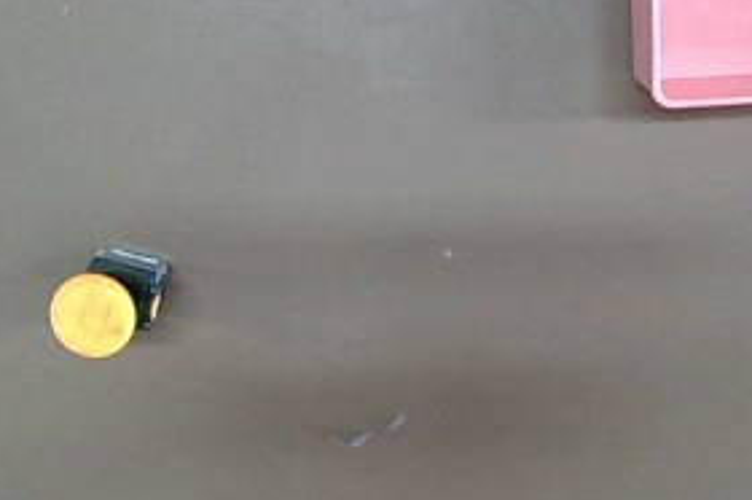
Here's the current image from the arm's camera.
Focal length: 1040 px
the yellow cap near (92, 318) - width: 3.9 cm
